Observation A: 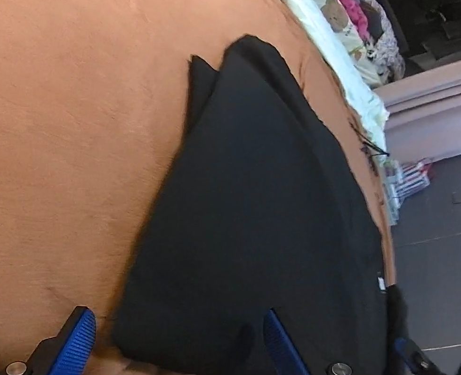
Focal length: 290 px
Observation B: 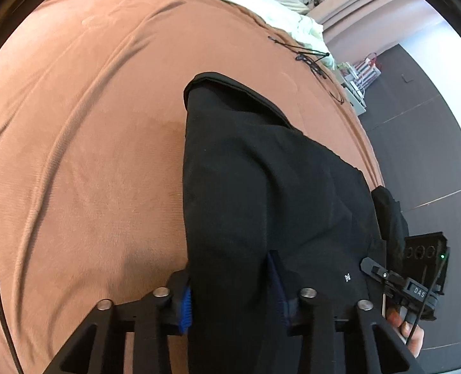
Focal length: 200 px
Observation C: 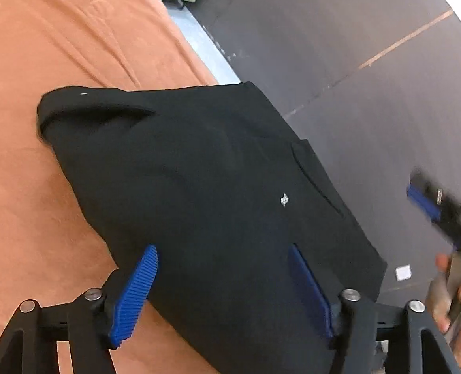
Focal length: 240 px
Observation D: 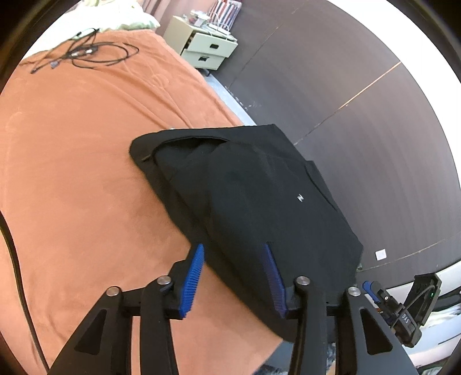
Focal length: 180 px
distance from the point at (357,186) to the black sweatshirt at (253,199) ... 106.8 centimeters
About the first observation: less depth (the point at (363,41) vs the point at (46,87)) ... The point at (46,87)
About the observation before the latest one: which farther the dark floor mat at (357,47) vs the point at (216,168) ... The dark floor mat at (357,47)
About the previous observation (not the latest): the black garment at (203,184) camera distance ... 23.2 centimeters
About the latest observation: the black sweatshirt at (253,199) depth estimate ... 22.2 centimeters
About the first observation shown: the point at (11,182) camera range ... 8.7 centimeters
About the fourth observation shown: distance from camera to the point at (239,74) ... 109.5 centimeters
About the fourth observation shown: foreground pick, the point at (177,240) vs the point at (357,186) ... The point at (177,240)
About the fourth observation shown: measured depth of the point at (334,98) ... 77.5 centimeters
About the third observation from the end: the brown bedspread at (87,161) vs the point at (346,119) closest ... The brown bedspread at (87,161)
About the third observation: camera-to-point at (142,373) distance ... 16.0 centimeters
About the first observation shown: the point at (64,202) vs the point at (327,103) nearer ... The point at (64,202)
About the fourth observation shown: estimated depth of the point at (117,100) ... 21.7 centimeters
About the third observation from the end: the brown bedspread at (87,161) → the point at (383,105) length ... 182.9 centimeters
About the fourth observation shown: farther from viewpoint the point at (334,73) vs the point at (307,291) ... The point at (334,73)
